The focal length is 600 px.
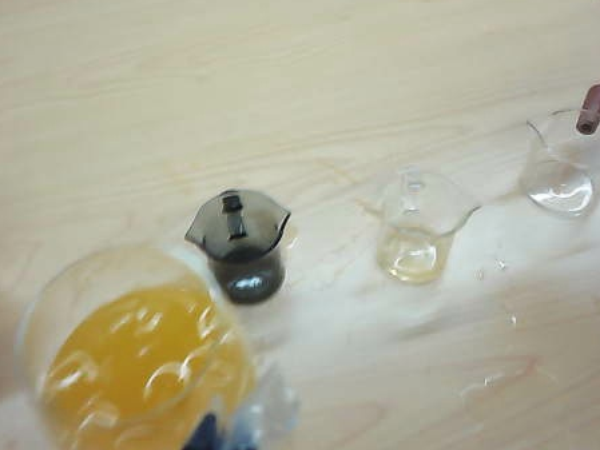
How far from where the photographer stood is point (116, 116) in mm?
540

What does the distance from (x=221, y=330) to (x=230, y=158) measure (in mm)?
298

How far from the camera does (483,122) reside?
525 millimetres

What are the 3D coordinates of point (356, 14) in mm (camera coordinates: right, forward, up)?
(58, 623, 219)

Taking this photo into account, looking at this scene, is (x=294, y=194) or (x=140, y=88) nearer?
(x=294, y=194)

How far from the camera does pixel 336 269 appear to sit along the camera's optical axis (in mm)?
441

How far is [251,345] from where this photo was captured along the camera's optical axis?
0.407m

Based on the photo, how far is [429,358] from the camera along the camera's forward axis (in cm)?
40.0

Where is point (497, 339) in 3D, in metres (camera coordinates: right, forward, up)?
(0.129, 0.406, -0.075)

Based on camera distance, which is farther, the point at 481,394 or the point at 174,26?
the point at 174,26

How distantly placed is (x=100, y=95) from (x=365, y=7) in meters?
0.285

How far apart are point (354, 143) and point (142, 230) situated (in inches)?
7.49

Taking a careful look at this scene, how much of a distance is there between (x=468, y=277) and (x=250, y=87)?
0.265m

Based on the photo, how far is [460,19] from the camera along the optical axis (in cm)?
61.1

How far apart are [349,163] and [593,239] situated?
0.623 feet

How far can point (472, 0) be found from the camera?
2.066 ft

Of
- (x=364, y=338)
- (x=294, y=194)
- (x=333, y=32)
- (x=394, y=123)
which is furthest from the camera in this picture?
(x=333, y=32)

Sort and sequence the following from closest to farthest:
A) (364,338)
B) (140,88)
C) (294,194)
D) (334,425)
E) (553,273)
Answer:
(334,425)
(364,338)
(553,273)
(294,194)
(140,88)

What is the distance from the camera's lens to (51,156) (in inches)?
20.18

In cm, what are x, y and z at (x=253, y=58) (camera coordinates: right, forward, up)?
(-4.6, 58.4, 16.3)

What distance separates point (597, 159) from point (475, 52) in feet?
0.569

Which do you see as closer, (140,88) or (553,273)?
(553,273)

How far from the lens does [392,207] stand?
18.59 inches
